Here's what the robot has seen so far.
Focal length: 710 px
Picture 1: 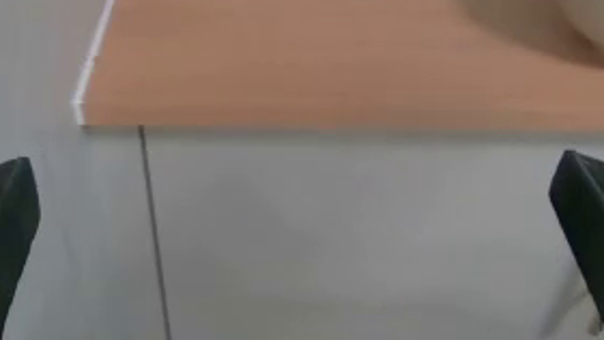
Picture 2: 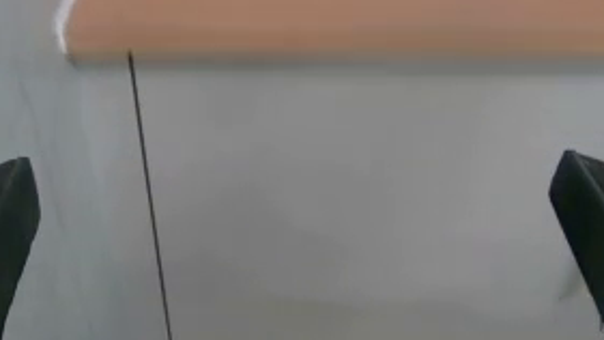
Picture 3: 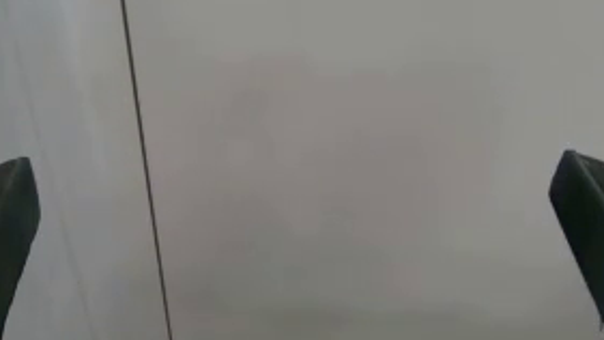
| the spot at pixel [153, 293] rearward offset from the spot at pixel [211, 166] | 3.7 in |
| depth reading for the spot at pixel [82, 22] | 16.7 in |
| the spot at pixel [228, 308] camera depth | 23.9 in |
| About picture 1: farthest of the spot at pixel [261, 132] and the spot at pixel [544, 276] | the spot at pixel [544, 276] |
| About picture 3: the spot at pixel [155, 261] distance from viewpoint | 22.4 in |
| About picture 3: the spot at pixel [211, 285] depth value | 23.1 in |
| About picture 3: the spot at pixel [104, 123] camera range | 18.8 in |
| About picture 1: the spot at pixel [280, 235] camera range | 17.9 in |
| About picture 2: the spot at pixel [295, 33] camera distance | 14.2 in |
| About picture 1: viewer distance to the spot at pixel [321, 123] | 15.6 in |
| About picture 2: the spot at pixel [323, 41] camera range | 14.3 in |
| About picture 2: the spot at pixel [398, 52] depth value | 14.5 in |
